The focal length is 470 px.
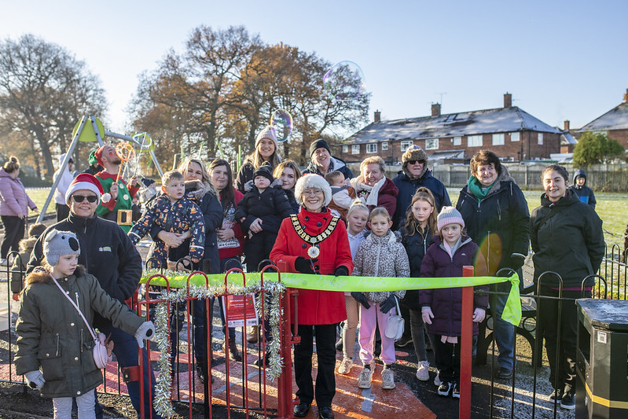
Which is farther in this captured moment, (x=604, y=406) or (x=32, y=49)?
(x=32, y=49)

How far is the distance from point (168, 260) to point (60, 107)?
40.5 meters

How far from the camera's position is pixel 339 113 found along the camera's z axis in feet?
114

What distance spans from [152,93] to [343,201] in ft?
101

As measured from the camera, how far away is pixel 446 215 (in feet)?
14.2

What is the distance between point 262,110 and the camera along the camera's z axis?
107 feet

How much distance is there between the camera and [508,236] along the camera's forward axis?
4902 mm

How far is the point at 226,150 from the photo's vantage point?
33.3 m

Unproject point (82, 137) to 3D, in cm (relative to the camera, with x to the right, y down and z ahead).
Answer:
(-426, -133, 866)

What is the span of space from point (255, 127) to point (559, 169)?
29.6 m

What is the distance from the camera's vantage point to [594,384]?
2.83m

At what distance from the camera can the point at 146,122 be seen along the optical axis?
1283 inches

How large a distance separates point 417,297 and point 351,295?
2.31ft

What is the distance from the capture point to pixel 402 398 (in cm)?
421

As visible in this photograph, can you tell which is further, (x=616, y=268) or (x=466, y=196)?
(x=616, y=268)

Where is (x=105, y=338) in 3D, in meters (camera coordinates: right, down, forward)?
(-1.55, 0.96, 3.50)

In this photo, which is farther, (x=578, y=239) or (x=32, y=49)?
(x=32, y=49)

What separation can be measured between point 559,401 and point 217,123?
31530 millimetres

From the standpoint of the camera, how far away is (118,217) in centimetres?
605

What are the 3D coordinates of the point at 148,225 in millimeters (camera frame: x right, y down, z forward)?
(-1603, 152, 4551)

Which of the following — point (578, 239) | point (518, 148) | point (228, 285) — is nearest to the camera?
point (228, 285)

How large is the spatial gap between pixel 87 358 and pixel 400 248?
9.26 ft

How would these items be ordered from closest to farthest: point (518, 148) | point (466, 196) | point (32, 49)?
point (466, 196) → point (32, 49) → point (518, 148)
